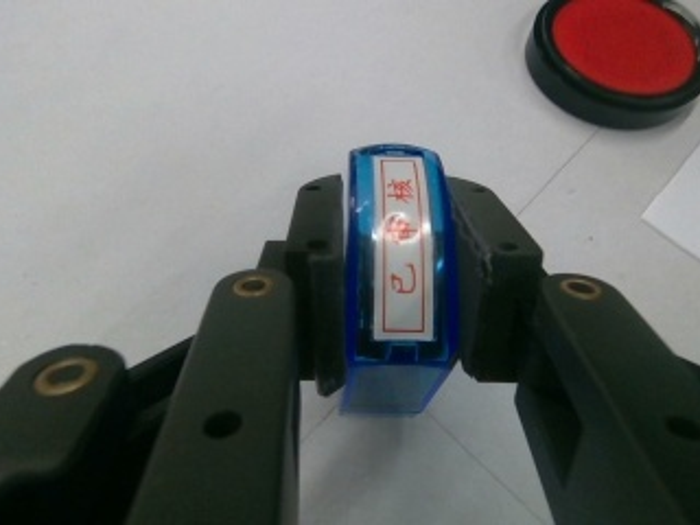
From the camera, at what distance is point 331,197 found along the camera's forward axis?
3.94 inches

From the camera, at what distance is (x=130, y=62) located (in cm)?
19.1

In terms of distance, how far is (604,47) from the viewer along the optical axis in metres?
0.18

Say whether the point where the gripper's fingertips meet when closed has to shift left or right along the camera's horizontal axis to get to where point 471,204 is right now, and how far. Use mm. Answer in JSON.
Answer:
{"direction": "right", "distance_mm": 18}

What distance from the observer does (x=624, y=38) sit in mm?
184

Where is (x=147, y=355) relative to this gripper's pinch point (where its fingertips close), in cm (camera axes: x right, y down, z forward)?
(-6.7, 3.2, 3.5)

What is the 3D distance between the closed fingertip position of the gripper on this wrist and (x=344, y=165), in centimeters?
7.2

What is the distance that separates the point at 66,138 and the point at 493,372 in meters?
0.17

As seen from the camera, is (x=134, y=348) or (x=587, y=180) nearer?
(x=134, y=348)

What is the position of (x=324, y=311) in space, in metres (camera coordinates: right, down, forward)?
(-0.004, 0.009, 0.083)

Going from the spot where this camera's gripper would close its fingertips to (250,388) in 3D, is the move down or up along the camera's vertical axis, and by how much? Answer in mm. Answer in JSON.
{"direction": "down", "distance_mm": 20}

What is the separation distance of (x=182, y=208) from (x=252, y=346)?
11.2 cm

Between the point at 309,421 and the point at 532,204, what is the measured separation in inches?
4.13

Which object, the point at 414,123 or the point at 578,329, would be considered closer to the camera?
the point at 578,329

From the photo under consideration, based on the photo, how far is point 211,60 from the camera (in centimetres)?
19.2

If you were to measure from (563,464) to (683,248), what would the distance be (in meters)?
0.13

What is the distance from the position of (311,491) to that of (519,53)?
0.18 meters

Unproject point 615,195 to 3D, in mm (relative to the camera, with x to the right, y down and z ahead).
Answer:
(95, -24, 168)

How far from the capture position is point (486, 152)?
17.5 centimetres

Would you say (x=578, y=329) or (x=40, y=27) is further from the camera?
(x=40, y=27)

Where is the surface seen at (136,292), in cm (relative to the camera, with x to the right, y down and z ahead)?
(-6.8, 0.9, 15.1)

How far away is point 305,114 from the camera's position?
0.594 ft

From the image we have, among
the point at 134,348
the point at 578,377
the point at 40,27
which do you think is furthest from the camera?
the point at 40,27

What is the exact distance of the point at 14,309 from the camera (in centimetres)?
14.8

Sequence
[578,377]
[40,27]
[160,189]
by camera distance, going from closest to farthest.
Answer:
1. [578,377]
2. [160,189]
3. [40,27]

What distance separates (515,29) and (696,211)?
10.4 centimetres

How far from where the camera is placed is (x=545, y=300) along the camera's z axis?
7.5cm
